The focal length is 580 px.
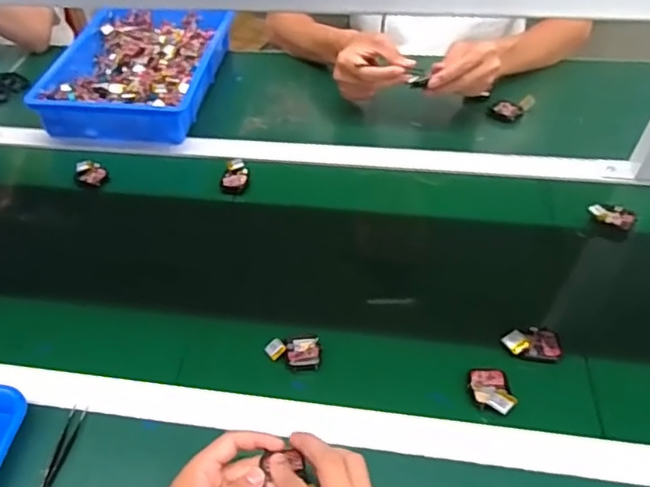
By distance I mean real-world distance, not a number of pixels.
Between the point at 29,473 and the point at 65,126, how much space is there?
551 mm

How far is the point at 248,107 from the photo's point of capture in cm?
94.6

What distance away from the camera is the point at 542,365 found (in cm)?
60.0

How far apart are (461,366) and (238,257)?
0.454 m

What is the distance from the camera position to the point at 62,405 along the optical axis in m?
0.521

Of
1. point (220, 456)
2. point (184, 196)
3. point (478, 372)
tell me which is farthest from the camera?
point (184, 196)

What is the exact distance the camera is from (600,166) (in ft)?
2.739

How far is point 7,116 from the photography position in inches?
37.45

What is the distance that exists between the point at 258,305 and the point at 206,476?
0.681 metres

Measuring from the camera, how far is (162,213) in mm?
780

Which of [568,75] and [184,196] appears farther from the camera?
[568,75]

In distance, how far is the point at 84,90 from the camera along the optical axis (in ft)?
2.910

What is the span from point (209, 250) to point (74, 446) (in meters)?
0.393

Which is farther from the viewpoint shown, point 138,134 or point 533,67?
point 533,67

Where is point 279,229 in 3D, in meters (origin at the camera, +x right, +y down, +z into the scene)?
(-0.089, -0.023, 1.100)

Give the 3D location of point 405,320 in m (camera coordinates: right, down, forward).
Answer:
(0.156, 0.160, 1.181)

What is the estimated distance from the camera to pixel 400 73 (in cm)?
86.5

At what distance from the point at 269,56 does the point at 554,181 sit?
511 millimetres

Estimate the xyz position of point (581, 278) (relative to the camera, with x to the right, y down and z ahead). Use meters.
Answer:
(0.372, 0.058, 0.917)

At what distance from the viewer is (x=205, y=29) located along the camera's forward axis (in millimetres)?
1056

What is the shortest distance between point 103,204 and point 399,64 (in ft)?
1.481

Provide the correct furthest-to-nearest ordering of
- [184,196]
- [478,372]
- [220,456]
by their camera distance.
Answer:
1. [184,196]
2. [478,372]
3. [220,456]

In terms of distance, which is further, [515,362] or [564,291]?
[564,291]
